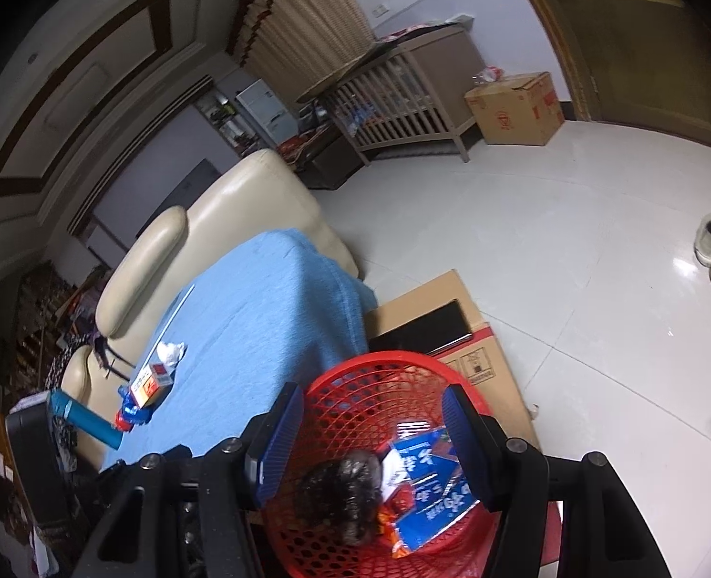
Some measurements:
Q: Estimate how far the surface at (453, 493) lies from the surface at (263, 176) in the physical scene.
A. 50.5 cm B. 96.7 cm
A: B.
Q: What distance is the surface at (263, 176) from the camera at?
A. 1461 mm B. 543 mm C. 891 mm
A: C.
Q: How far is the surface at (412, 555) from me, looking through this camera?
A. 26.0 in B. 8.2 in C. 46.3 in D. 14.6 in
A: B.
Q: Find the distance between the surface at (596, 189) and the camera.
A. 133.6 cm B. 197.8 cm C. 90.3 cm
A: C.
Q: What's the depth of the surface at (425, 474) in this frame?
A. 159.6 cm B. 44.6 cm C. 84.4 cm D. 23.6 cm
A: D.
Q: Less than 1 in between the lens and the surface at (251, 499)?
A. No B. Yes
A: A.
